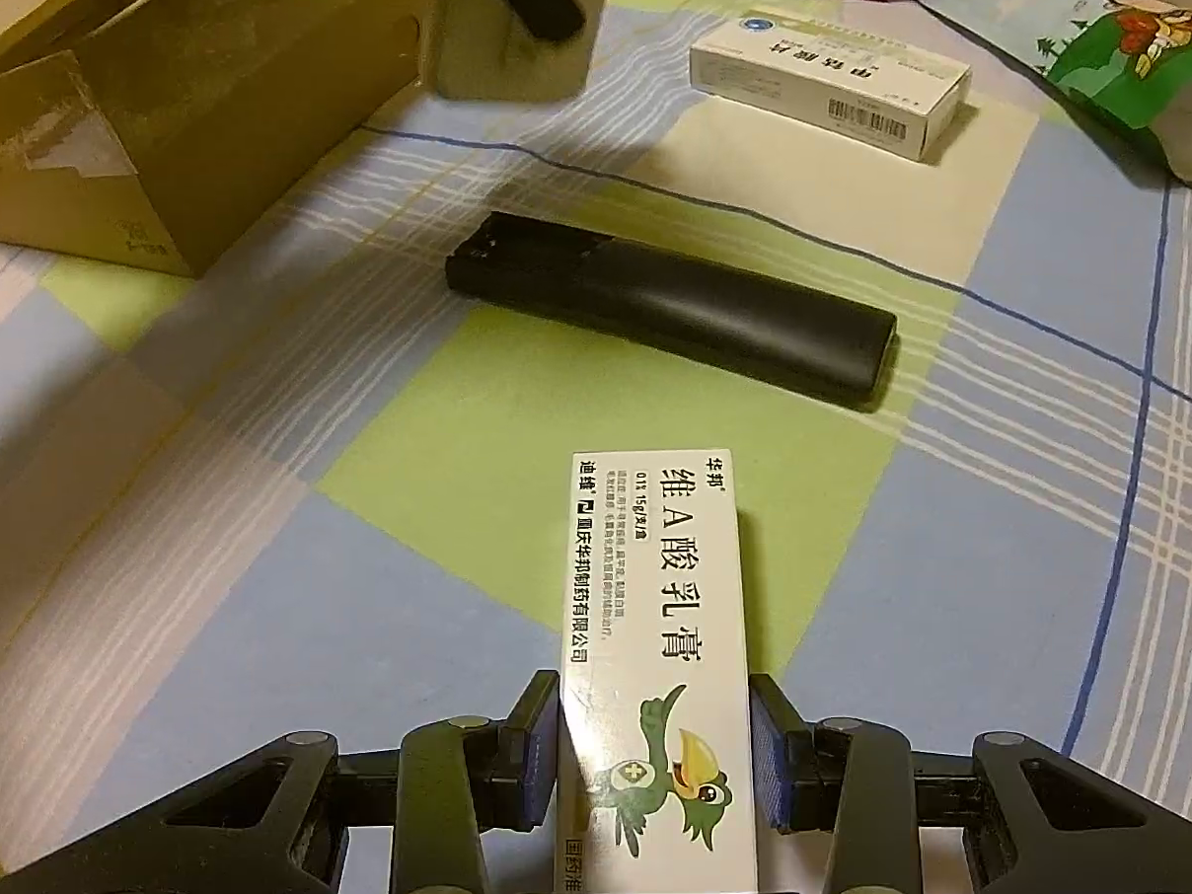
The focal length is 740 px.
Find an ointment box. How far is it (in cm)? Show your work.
Location: (657, 671)
Edge pixels: (560, 676), (747, 671)
Span in the image = sqrt((747 - 560)^2 + (676 - 671)^2) = 187 px
Actual span ≈ 3.4 cm
Depth = focal length * actual span / span in the image = 740 * 3.4 / 187 = 13.5 cm
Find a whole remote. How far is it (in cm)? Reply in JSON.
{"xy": [673, 308], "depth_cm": 22.3}
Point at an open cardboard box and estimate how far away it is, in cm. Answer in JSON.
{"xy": [165, 99], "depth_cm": 21.3}
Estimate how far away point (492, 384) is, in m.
0.225
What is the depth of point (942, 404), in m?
0.213
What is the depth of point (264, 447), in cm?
21.8
